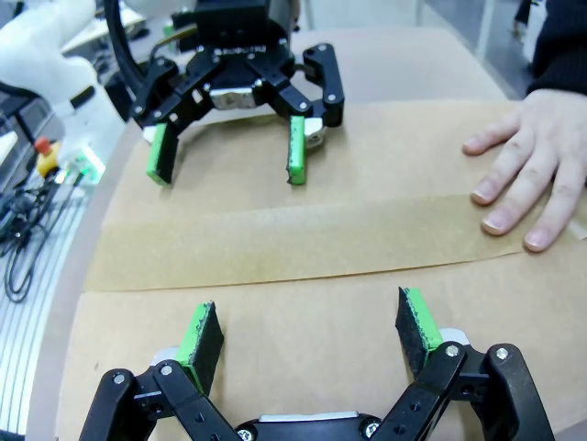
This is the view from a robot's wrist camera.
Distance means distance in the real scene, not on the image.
The estimated distance from the point at (x=78, y=186) to the point at (x=48, y=184) is 120 millimeters.
distance from the point at (x=14, y=269) to the point at (x=437, y=167) is roughly 744 millimeters
The point at (x=394, y=15) and the point at (x=162, y=173) sit about 3197 millimeters from each other.
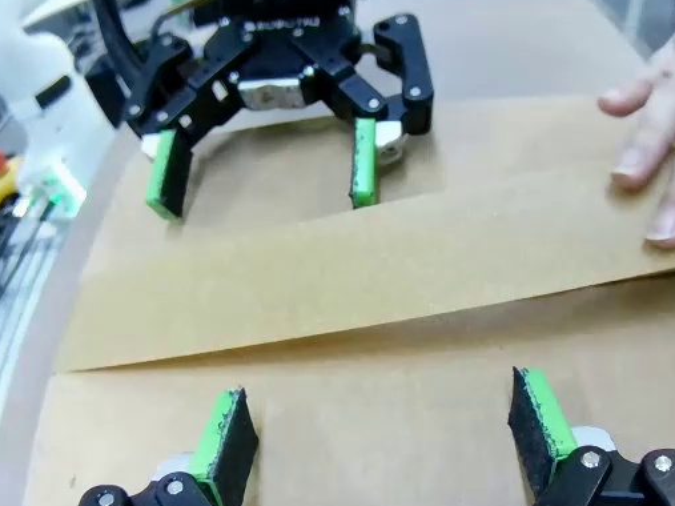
The estimated distance from the point at (x=300, y=52) to the point at (x=402, y=272) is 121 millimeters.
distance from the point at (x=252, y=72) to the point at (x=373, y=398) is roughly 157 millimeters
The point at (x=45, y=112) and the point at (x=642, y=219) sit about 625 millimeters from each other.
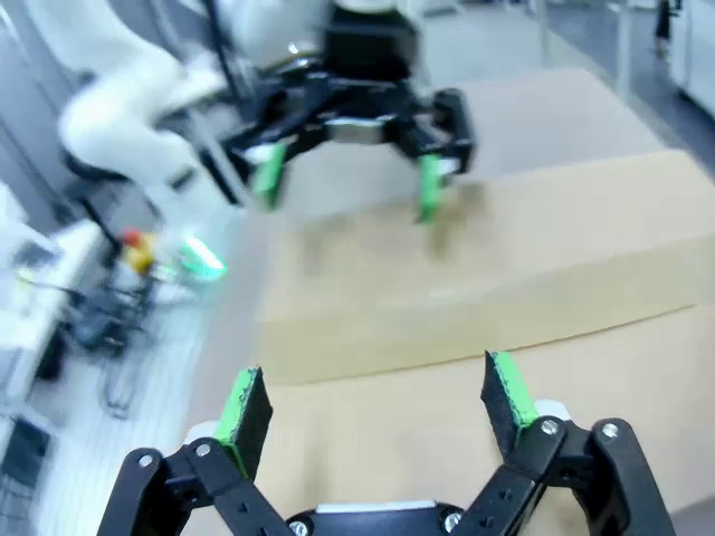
The estimated distance from the point at (x=96, y=206) to the point at (x=114, y=139) is 2487 millimeters.
distance from the point at (x=582, y=312) to the point at (x=647, y=362) is roughly 46 millimeters
The point at (x=677, y=180) and the point at (x=237, y=465) sit about 324 millimeters from each other.
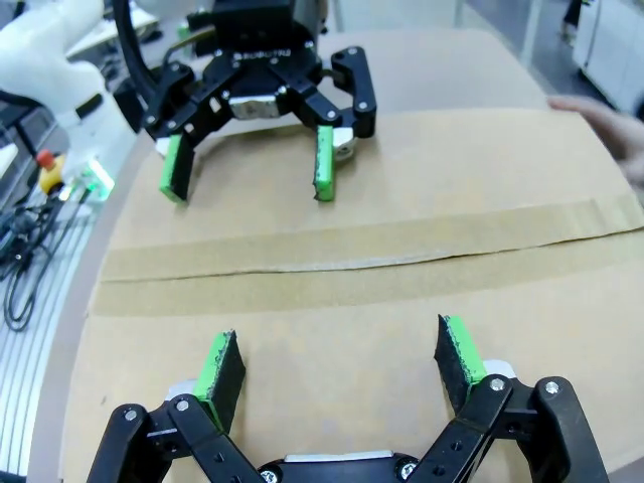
The estimated distance from the point at (x=413, y=381) to the point at (x=300, y=341) is 52 millimeters.
distance from the point at (x=542, y=22) to the point at (x=465, y=38) is roughly 3103 millimeters
The point at (x=423, y=125) and the point at (x=137, y=406) sit about 215 millimeters from each other.
